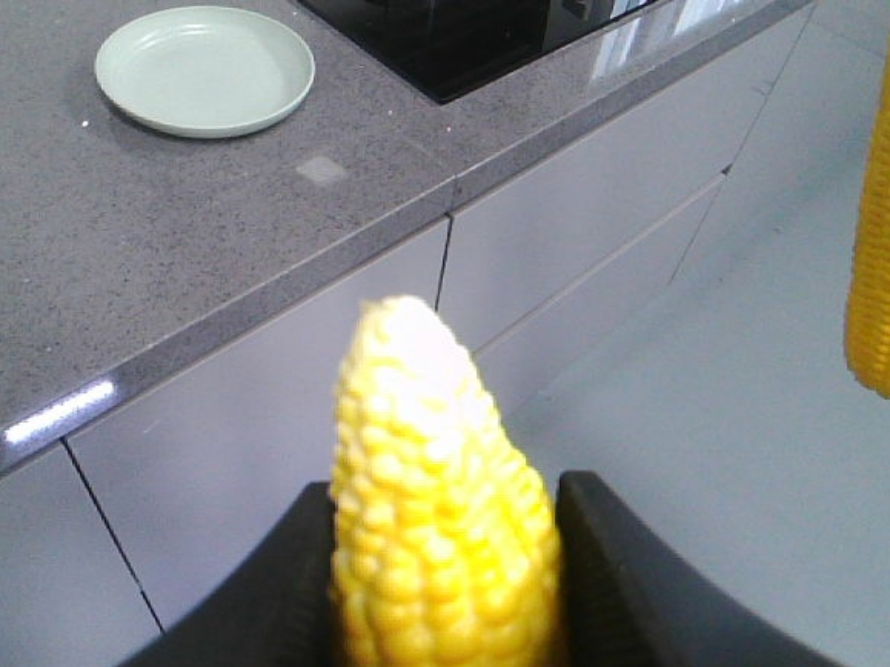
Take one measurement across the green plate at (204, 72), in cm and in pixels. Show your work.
Real size ≈ 20.5 cm
Edges: (94, 72), (315, 72)
Size in pixels = 315 - 94 = 221 px
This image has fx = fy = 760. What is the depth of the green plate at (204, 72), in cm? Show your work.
Depth = focal length * real size / size in pixels = 760 * 20.5 / 221 = 70.5 cm
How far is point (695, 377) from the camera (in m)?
1.606
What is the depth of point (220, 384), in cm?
71.8
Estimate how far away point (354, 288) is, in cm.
71.2
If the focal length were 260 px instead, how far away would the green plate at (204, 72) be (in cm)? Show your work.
Depth = focal length * real size / size in pixels = 260 * 20.5 / 221 = 24.1 cm
